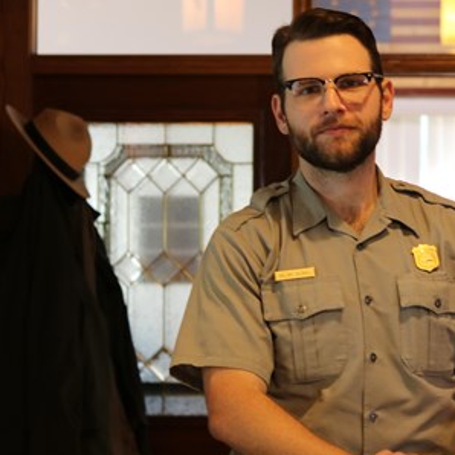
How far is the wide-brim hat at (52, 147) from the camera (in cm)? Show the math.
Opposite edges: (5, 109), (89, 194)
True size ~ 34.5 cm
Apparent size = sqrt((89 - 5)**2 + (194 - 109)**2) = 120 px
Focal length ~ 1400 px
Depth = focal length * true size / apparent size = 1400 * 34.5 / 120 = 402.5 cm
